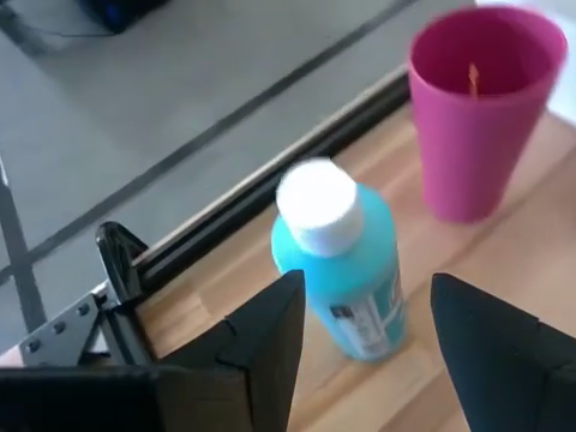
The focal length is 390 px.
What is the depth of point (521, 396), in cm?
6.5
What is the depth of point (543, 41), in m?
0.20
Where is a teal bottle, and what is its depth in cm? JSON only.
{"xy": [340, 270], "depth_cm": 14.2}
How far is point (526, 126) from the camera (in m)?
0.20
